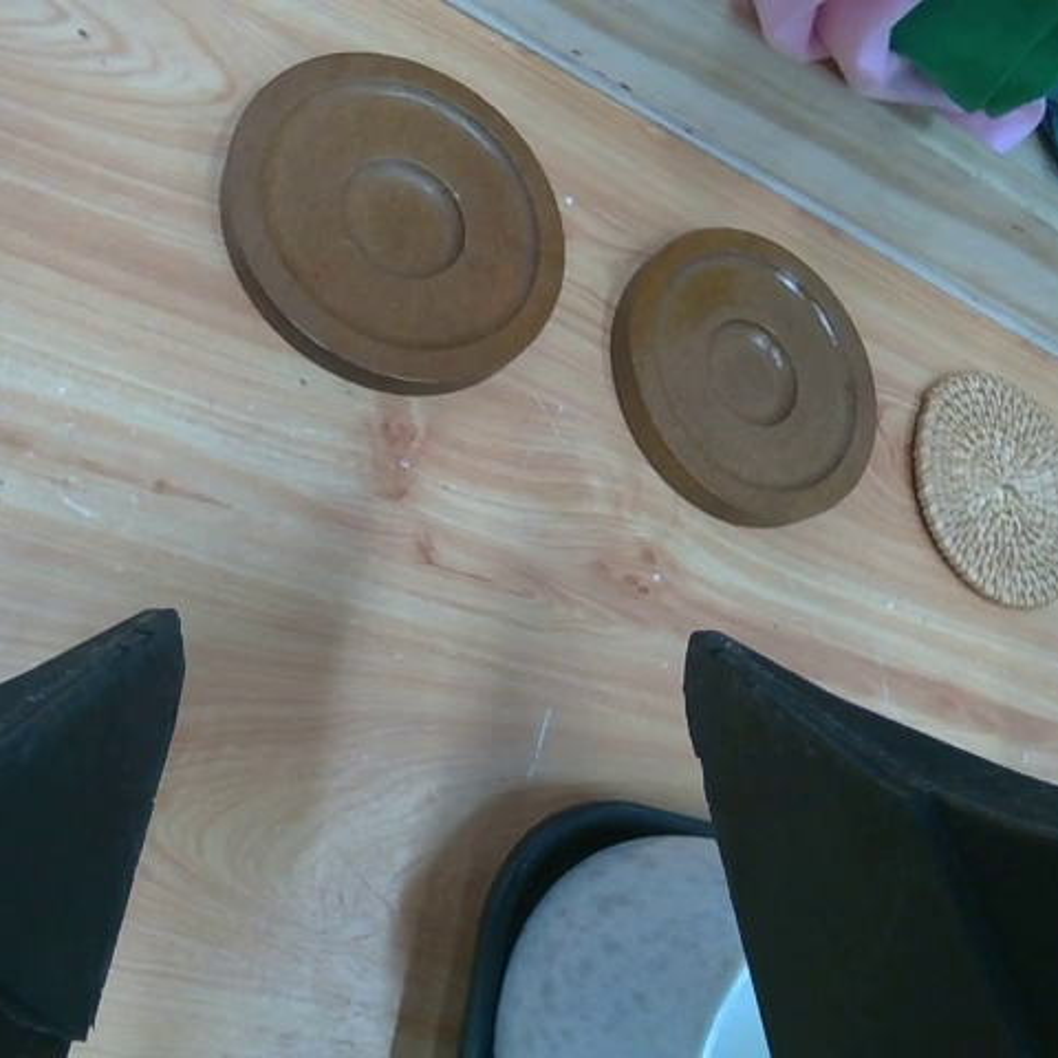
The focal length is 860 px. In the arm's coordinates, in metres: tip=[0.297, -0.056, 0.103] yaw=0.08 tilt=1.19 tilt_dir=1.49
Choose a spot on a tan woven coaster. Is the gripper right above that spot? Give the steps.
Tan woven coaster: pixel (997, 479)
Spot straight below the gripper: (305, 692)
Error right in the image ~ 0.278 m
Error up in the image ~ 0.103 m
Image right, in the arm's axes = (cos(yaw), sin(yaw)) = (cos(0.08), sin(0.08)) = (0.997, 0.080)
Image up, in the arm's axes = (-sin(yaw), cos(yaw)) = (-0.080, 0.997)
Move = error right * image right + error up * image up = 0.278 * (0.997, 0.080) + 0.103 * (-0.080, 0.997) = (0.269, 0.125) m
Target = tip + move = (0.297, -0.056) + (0.269, 0.125) = (0.566, 0.069) m
Distance to move = sqrt(0.269**2 + 0.125**2) = 0.297 m
Lined up (within 0.02 m)? 0.297 >= 0.02, so no
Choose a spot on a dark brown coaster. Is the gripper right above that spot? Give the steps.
Dark brown coaster: pixel (389, 210)
Spot straight below the gripper: (305, 692)
Error right in the image ~ 0.013 m
Error up in the image ~ 0.146 m
Image right, in the arm's axes = (cos(yaw), sin(yaw)) = (cos(0.08), sin(0.08)) = (0.997, 0.080)
Image up, in the arm's axes = (-sin(yaw), cos(yaw)) = (-0.080, 0.997)
Move = error right * image right + error up * image up = 0.013 * (0.997, 0.080) + 0.146 * (-0.080, 0.997) = (0.001, 0.147) m
Target = tip + move = (0.297, -0.056) + (0.001, 0.147) = (0.298, 0.091) m
Distance to move = sqrt(0.001**2 + 0.147**2) = 0.147 m
Lined up (within 0.02 m)? 0.147 >= 0.02, so no
